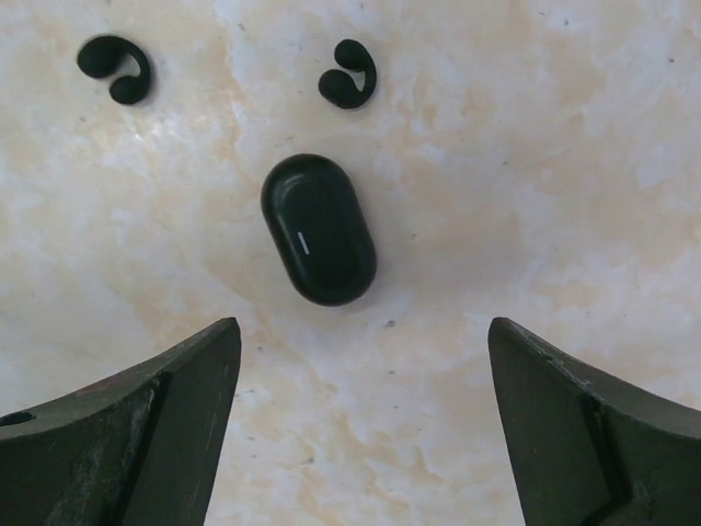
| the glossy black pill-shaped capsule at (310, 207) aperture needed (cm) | 3.8 |
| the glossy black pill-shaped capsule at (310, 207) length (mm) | 66 |
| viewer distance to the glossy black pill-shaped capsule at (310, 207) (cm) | 19.6 |
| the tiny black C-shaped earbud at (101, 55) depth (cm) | 18.3 |
